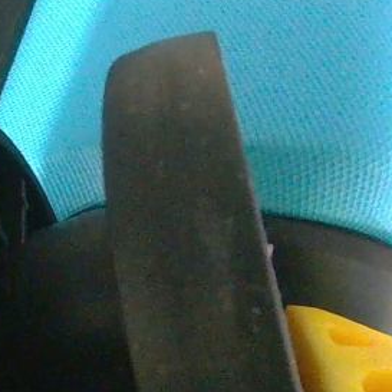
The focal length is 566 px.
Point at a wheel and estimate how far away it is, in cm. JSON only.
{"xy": [174, 256], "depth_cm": 5.4}
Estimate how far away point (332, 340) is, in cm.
7.8
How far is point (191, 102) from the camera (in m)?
0.062
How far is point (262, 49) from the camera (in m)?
0.135
